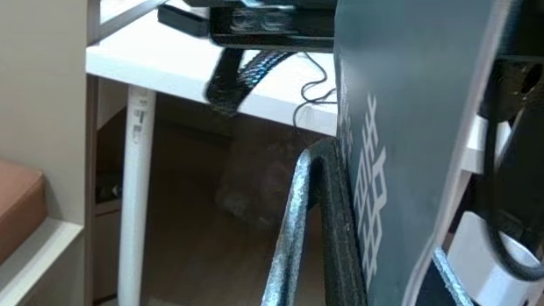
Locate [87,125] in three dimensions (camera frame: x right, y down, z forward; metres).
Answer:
(-0.266, -0.039, 0.842)

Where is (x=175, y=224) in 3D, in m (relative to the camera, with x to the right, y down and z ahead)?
(-0.270, 0.204, 1.625)

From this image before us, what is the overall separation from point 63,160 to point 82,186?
0.161 feet

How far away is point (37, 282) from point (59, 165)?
0.581 feet

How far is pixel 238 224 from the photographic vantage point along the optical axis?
67.32 inches

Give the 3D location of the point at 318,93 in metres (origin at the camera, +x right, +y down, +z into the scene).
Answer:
(0.064, -0.081, 0.787)

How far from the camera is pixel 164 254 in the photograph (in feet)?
4.961

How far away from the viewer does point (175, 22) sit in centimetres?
89.4

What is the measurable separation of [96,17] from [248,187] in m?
0.947

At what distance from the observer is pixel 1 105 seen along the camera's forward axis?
33.29 inches

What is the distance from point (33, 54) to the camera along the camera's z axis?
2.616 feet

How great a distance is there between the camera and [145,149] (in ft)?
2.881

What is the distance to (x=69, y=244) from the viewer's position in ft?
2.900

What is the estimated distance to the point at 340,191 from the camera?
0.113 m

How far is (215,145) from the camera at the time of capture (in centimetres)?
204.4
